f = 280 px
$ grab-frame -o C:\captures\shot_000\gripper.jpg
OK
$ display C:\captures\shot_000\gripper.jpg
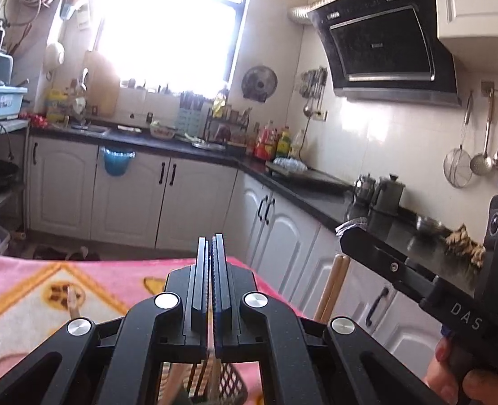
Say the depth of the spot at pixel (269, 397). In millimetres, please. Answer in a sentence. In camera coordinates, the spot at pixel (269, 397) has a depth of 57 mm.
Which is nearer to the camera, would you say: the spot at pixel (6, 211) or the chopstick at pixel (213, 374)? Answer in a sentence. Between the spot at pixel (6, 211) and the chopstick at pixel (213, 374), the one more in the foreground is the chopstick at pixel (213, 374).
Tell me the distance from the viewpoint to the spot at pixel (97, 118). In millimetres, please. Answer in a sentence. Relative to the camera, the spot at pixel (97, 118) sits at a depth of 1683 mm.
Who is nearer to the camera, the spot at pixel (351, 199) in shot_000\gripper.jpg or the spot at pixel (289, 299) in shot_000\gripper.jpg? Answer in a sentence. Of the two, the spot at pixel (351, 199) in shot_000\gripper.jpg and the spot at pixel (289, 299) in shot_000\gripper.jpg, the one nearest the camera is the spot at pixel (289, 299) in shot_000\gripper.jpg.
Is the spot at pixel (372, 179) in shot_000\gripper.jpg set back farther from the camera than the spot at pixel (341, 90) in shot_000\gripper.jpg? No
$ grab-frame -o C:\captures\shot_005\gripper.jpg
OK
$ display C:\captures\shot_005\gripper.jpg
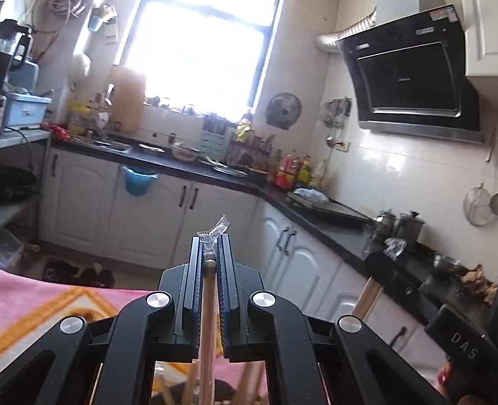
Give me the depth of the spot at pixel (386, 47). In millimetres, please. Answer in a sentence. Seen from the camera, the spot at pixel (386, 47) lies at a depth of 1135 mm.
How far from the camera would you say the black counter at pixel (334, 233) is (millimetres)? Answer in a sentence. The black counter at pixel (334, 233) appears at a camera distance of 1077 mm.
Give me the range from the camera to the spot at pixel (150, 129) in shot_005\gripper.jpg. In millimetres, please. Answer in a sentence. In camera coordinates, the spot at pixel (150, 129) in shot_005\gripper.jpg has a depth of 1890 mm.
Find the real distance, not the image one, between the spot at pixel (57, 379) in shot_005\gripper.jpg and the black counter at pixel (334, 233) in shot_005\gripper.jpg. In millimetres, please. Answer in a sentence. The black counter at pixel (334, 233) in shot_005\gripper.jpg lies at a distance from the spot at pixel (57, 379) in shot_005\gripper.jpg of about 1108 mm.
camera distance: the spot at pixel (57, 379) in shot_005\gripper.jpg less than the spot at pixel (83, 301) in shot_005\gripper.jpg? Yes
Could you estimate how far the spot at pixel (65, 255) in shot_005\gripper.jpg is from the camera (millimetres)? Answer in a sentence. Seen from the camera, the spot at pixel (65, 255) in shot_005\gripper.jpg lies at a depth of 1375 mm.
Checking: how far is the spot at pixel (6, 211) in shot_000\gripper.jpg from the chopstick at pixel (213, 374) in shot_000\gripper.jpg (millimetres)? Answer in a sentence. The Euclidean distance from the spot at pixel (6, 211) in shot_000\gripper.jpg to the chopstick at pixel (213, 374) in shot_000\gripper.jpg measures 1557 mm.
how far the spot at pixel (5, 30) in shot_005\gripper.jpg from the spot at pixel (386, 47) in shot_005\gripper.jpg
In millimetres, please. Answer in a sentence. The straight-line distance between the spot at pixel (5, 30) in shot_005\gripper.jpg and the spot at pixel (386, 47) in shot_005\gripper.jpg is 1694 mm.
